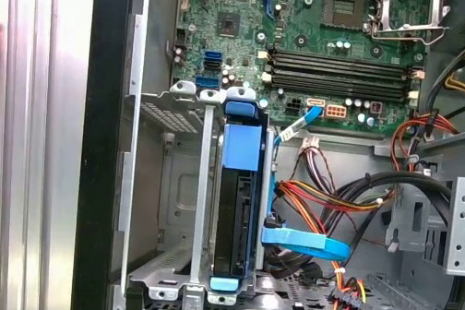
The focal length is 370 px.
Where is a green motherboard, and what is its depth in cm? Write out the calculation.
Position in the image: (293, 43)
Endpoints: (174, 41), (422, 64)
Apparent span = √((422 - 174)² + (64 - 41)²) = 249 px
Real span ≈ 24.1 cm
Distance from the camera = focal length × real span / apparent span = 370 × 24.1 / 249 = 35.8 cm
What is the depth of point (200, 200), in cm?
22.0
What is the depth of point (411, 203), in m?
0.33
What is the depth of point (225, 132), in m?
0.22
